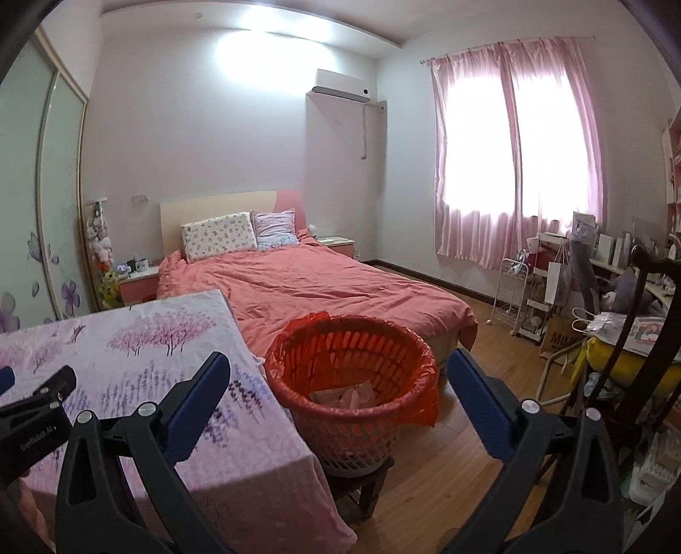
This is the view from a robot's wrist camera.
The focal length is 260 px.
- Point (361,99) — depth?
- approximately 2.68 m
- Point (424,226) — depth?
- approximately 2.80 m
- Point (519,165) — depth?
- approximately 1.67 m
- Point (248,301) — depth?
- approximately 1.23 m
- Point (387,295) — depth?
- approximately 1.30 m
